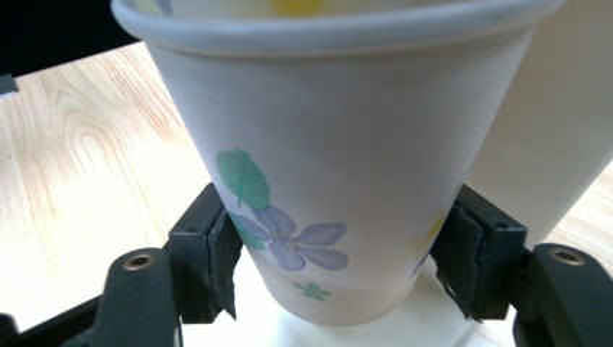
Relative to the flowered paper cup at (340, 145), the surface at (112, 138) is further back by 20.6 centimetres.
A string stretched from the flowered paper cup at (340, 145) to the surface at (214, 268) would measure 4.5 centimetres.
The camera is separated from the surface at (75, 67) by 34.8 centimetres.
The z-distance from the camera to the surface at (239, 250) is 8.8 centimetres.
